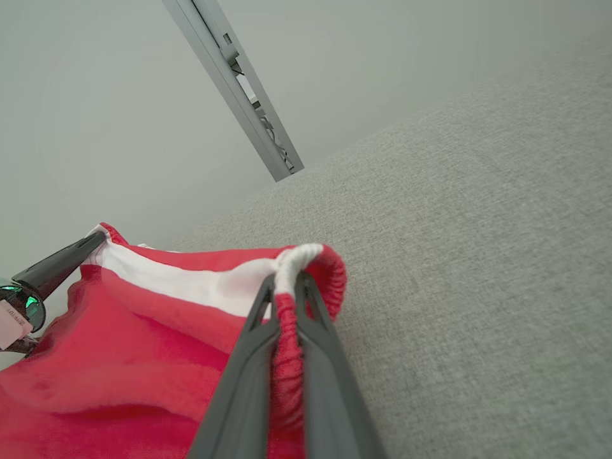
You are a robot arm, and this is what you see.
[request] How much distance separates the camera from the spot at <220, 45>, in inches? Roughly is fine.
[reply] 19 inches
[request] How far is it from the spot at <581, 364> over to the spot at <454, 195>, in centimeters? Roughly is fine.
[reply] 10 centimeters
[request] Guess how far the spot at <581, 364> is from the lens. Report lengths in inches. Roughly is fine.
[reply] 4 inches
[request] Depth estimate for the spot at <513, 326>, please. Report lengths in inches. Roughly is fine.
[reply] 4 inches
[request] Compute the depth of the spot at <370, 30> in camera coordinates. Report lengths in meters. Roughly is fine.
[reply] 0.49 meters
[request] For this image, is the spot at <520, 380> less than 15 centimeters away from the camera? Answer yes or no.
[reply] yes
